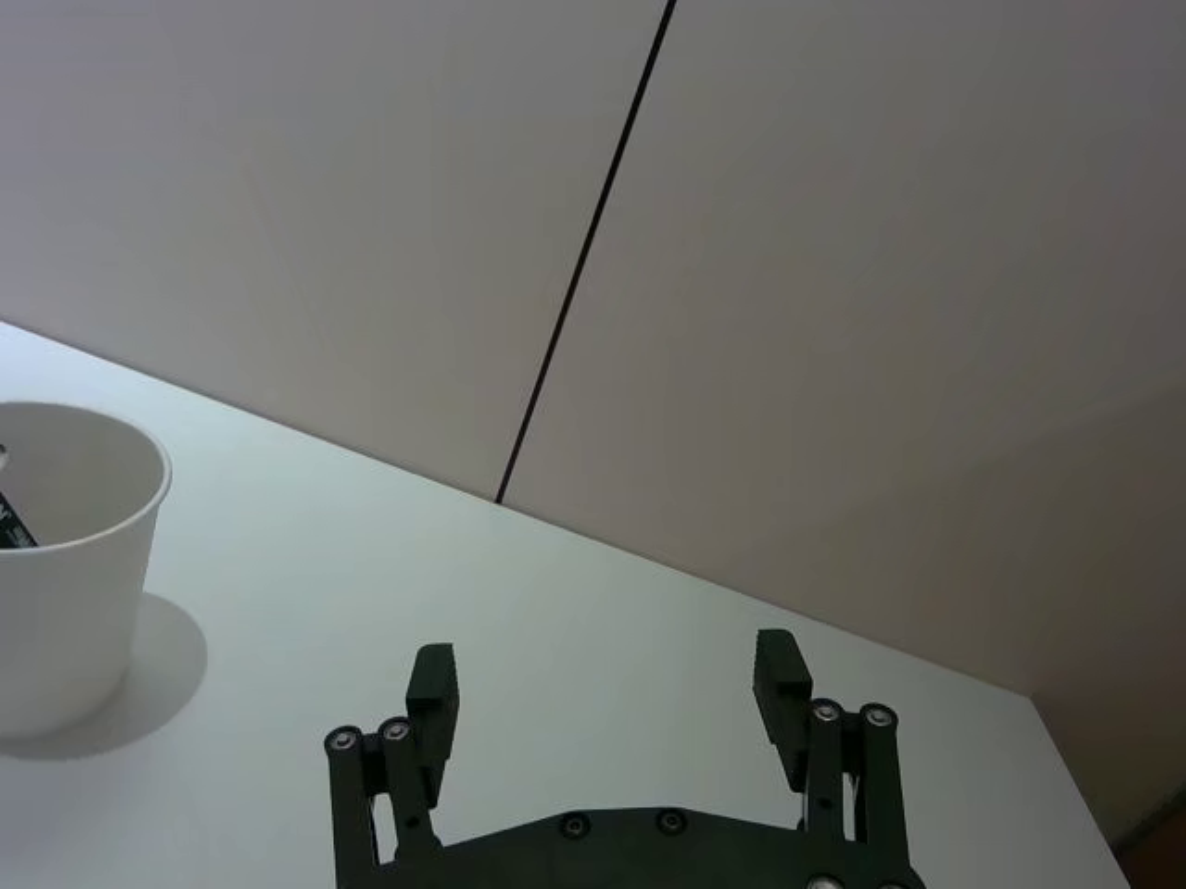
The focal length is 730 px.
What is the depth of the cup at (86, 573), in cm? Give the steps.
Physical span ~ 12.6 cm
Edges: (86, 410), (86, 713)
Apparent span = 713 - 410 = 303 px
Distance from the camera = focal length * physical span / apparent span = 730 * 12.6 / 303 = 30.4 cm
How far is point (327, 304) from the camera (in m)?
0.48
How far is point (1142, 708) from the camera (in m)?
0.55
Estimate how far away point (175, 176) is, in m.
0.45
